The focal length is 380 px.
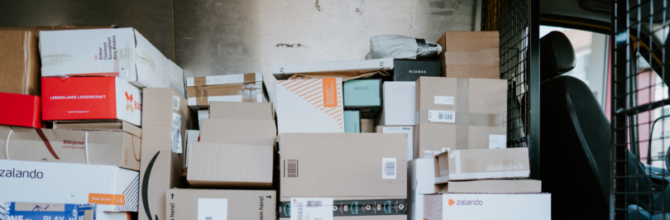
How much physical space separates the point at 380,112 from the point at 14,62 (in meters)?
1.67

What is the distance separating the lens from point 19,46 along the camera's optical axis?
1605mm

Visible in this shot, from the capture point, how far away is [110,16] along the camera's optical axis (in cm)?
236

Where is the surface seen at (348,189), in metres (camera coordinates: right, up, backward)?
(0.05, -0.31, -1.46)

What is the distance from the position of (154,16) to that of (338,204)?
5.74 feet

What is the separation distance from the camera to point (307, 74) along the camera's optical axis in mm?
1897

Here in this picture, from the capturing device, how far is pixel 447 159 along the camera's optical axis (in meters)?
1.47

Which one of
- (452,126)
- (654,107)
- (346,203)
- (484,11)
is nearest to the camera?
(654,107)

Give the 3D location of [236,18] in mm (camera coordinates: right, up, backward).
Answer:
(-617, 576, -2363)

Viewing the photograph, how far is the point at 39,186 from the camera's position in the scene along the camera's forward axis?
1477 millimetres

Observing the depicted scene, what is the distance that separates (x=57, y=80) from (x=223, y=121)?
27.8 inches

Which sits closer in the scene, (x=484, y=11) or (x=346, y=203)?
(x=346, y=203)

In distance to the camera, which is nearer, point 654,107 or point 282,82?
point 654,107

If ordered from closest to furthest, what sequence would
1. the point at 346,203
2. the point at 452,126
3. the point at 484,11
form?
the point at 346,203, the point at 452,126, the point at 484,11

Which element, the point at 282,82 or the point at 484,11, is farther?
the point at 484,11

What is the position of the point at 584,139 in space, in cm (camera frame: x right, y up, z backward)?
(104, -12, -157)

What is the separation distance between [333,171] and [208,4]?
1506mm

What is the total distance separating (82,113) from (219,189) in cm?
67

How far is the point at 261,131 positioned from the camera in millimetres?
1669

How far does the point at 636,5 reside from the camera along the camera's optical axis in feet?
3.43

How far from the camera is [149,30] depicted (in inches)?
92.4

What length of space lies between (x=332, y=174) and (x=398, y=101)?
1.92ft

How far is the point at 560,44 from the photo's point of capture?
1708 millimetres
